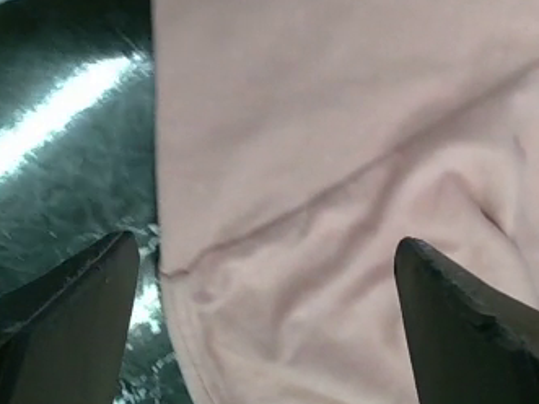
how far left or right do the fingers have to go to be in line with the pink cloth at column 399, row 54
I need it in inches. Round it. Use signs: + is right.
=> +2
How far does the hand have to reach forward to get level with the pink cloth (inches)? Round it.
=> 5
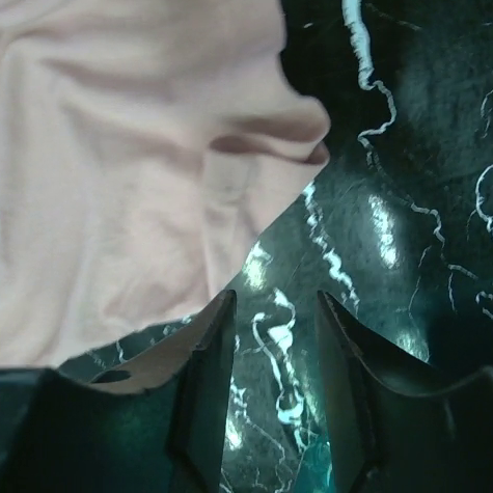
how far left or right do the fingers have to go to be in line with the pink cloth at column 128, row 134
I need it in inches. Round it. Use signs: + is right.
=> -3
How far does the hand have to reach forward to get level with the pink cloth (inches)? Round it.
=> 4
